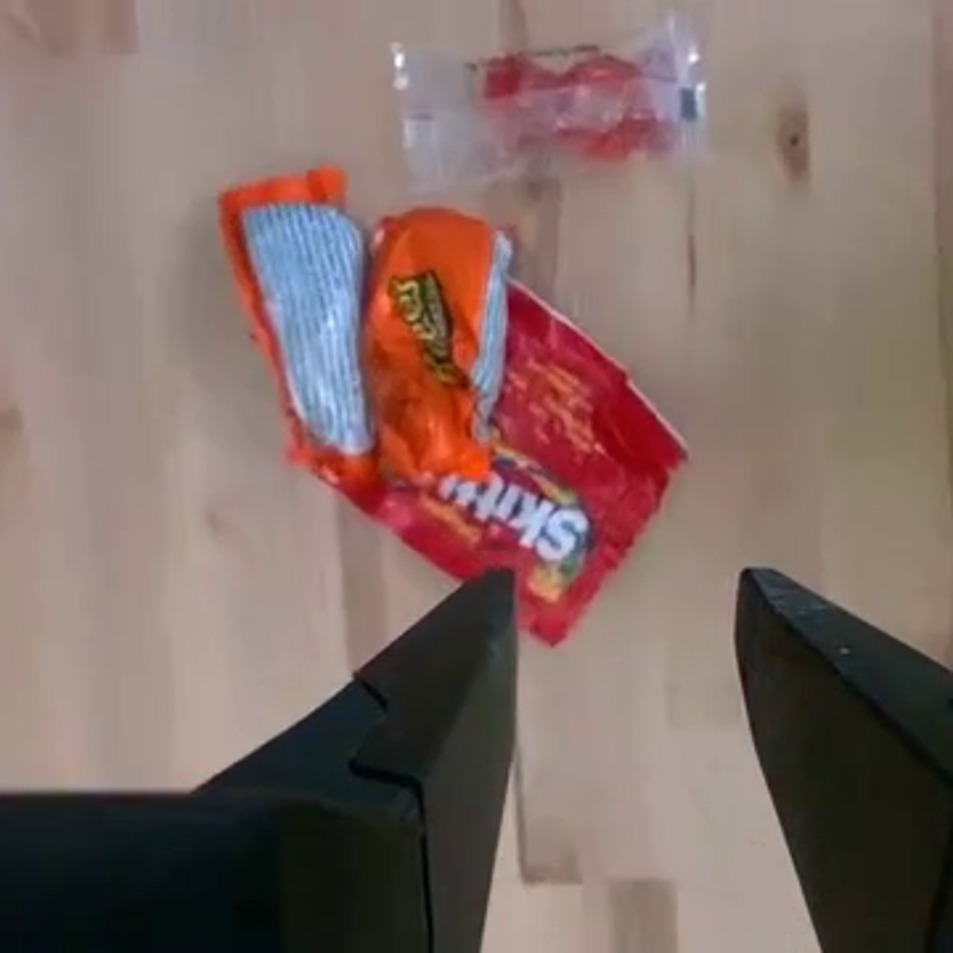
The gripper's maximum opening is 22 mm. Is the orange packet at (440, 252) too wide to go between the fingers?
Yes

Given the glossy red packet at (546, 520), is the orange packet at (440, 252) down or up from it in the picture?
Up

